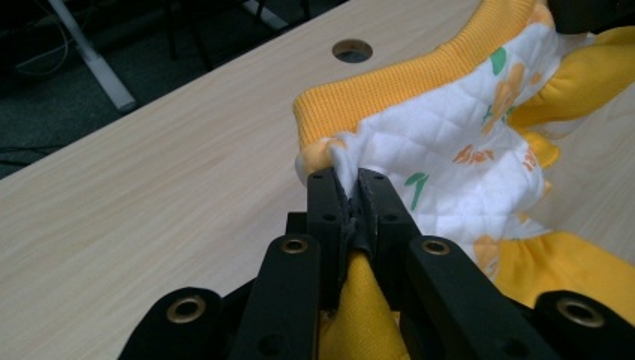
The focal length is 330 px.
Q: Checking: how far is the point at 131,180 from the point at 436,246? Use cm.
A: 29cm
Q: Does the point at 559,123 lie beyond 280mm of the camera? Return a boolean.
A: false
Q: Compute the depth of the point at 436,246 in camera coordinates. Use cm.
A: 7cm
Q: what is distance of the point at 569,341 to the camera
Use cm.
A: 5cm
